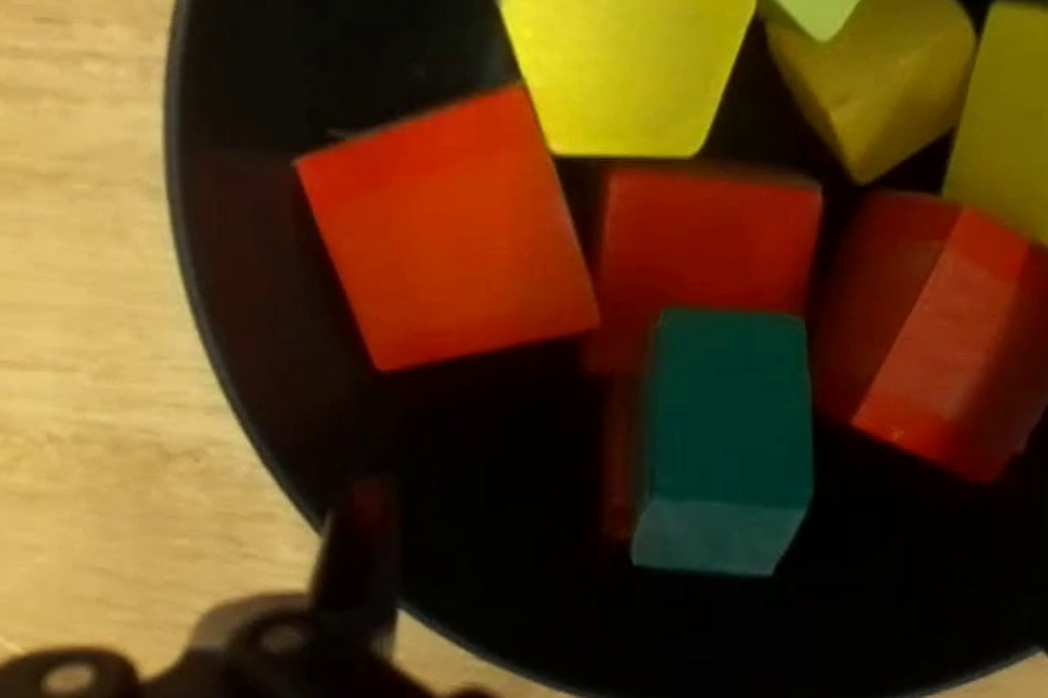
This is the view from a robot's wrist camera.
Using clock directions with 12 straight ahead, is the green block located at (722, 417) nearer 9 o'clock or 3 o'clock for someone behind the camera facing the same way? 3 o'clock
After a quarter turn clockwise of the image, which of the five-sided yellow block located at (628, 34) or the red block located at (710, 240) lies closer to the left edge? the red block
